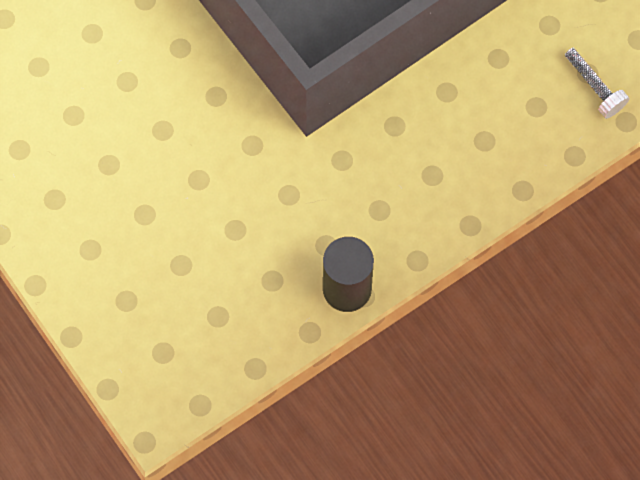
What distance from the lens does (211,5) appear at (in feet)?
5.163

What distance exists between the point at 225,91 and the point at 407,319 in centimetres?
83.9

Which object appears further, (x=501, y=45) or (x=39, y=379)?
(x=39, y=379)

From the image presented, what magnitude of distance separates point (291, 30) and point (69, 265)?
20.2cm

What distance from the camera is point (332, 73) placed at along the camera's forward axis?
59.06 inches

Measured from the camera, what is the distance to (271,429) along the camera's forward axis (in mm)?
2350

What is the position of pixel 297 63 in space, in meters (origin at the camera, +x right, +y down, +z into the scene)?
(-0.013, -0.103, 1.500)

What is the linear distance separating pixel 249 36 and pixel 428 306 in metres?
0.885

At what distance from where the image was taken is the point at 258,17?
150.9cm

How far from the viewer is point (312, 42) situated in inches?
62.31

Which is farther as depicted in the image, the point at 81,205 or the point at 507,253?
the point at 507,253

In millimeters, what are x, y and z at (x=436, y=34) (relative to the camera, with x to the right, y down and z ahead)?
(71, -125, 1563)

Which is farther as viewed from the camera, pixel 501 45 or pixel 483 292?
pixel 483 292

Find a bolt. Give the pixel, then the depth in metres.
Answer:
[598,86], 1.564 metres

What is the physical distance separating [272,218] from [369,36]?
0.128 meters

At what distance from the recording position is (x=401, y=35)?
152.3 centimetres

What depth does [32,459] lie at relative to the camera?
92.12 inches

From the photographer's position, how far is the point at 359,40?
1.505m
